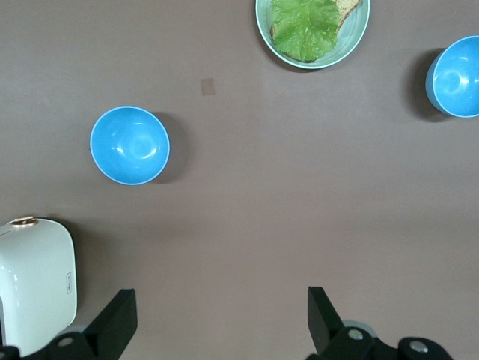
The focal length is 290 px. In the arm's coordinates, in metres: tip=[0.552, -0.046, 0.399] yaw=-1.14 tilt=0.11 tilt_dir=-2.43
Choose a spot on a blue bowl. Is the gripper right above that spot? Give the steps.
Blue bowl: at (129, 139)
Spot straight below the gripper: (230, 175)
Gap right in the picture ≈ -0.185 m
Gap up in the picture ≈ 0.075 m
Picture right, in the arm's axes = (cos(yaw), sin(yaw)) = (cos(-1.14), sin(-1.14)) = (0.418, -0.909)
Picture up, in the arm's axes = (-sin(yaw), cos(yaw)) = (0.909, 0.418)
Move = gap right × picture right + gap up × picture up = -0.185 × (0.418, -0.909) + 0.075 × (0.909, 0.418) = (-0.009, 0.200) m
New position = tip + move = (0.552, -0.046) + (-0.009, 0.200) = (0.543, 0.154) m
Distance to move = √((-0.009)² + 0.200²) = 0.200 m
Lined up (within 0.02 m)? 0.200 ≥ 0.02, so no
